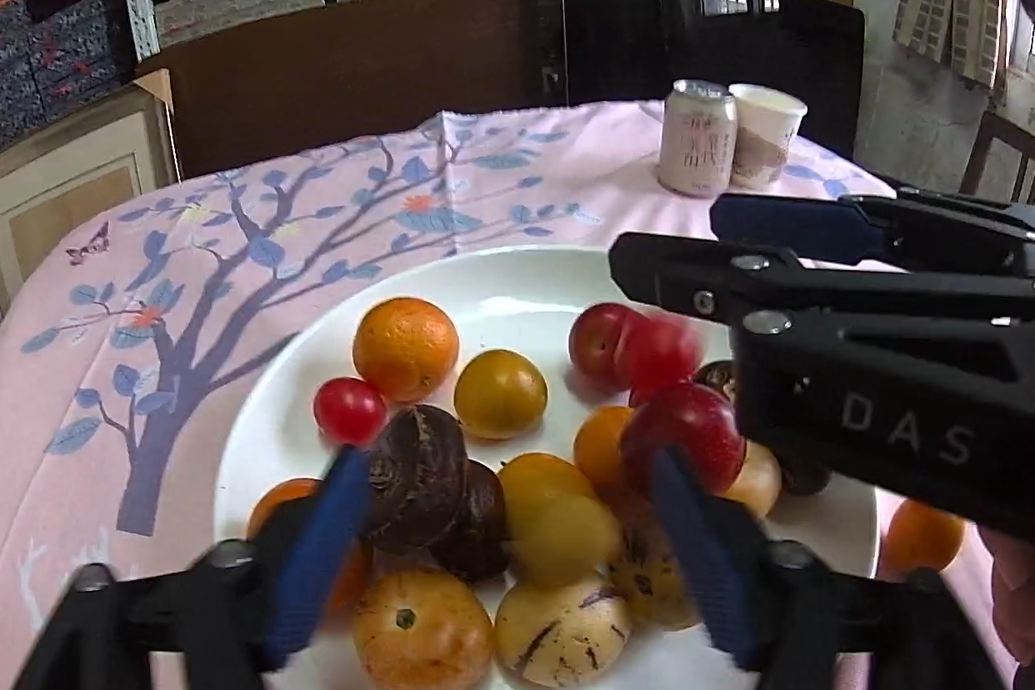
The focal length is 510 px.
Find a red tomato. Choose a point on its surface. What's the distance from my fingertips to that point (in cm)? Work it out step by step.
Where the fingertips would meet: at (508, 458), depth ≈ 13.1 cm
Red tomato: at (602, 327), depth ≈ 21.4 cm
Ahead = object depth - fingertip depth = 21.4 - 13.1 = 8.3 cm
Right of the fingertips ≈ 3.9 cm
Down from the fingertips ≈ -3.4 cm
Distance = √(ahead² + right² + down²) = √(8.3² + 3.9² + (-3.4)²) = 9.8 cm
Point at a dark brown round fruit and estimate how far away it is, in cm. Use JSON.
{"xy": [417, 462], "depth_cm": 13.3}
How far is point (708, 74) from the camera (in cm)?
105.6
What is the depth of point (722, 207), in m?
0.15
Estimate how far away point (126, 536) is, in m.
0.17
